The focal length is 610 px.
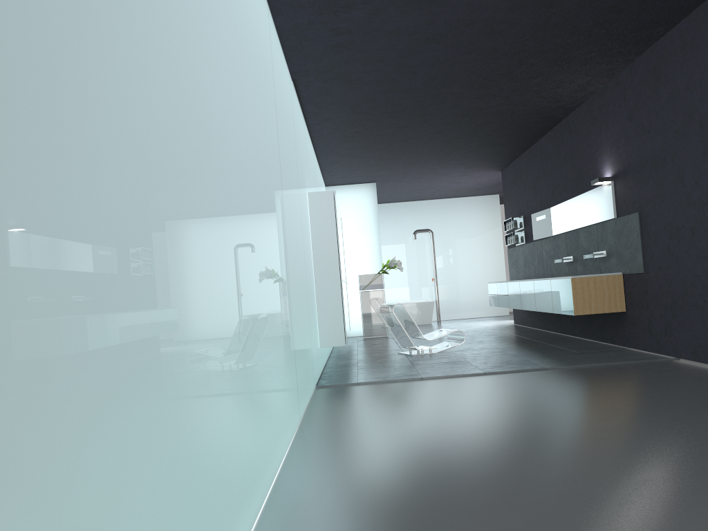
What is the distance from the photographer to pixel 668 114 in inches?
281

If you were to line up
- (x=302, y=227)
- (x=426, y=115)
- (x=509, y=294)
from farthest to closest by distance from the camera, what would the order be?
(x=509, y=294), (x=426, y=115), (x=302, y=227)

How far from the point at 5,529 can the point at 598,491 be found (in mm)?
2915

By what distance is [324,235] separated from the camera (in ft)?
28.6

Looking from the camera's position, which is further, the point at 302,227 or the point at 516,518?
the point at 302,227

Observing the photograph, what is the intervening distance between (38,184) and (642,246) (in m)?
8.15

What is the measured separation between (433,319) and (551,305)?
9329 millimetres

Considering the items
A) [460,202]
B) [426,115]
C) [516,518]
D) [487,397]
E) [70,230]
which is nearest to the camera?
[70,230]

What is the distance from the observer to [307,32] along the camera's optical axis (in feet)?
20.5

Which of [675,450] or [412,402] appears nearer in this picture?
[675,450]

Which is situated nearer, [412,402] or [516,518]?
[516,518]

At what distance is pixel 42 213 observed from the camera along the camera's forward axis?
1208 millimetres

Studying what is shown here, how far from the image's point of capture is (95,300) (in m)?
1.42

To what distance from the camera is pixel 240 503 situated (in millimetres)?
2775

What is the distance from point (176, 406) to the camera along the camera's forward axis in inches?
77.2

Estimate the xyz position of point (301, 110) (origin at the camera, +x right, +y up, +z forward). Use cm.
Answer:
(-76, 240, 878)

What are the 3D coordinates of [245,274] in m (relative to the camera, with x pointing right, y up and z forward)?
(-0.60, 0.03, 3.37)

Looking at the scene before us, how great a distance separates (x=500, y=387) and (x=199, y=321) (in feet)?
15.7

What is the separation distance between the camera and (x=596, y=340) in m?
9.90

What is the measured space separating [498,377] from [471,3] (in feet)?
13.3

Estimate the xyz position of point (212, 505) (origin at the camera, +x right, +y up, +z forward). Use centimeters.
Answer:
(-53, -85, 230)

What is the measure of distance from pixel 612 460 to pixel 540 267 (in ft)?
30.3

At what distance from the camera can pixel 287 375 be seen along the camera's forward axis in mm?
4827
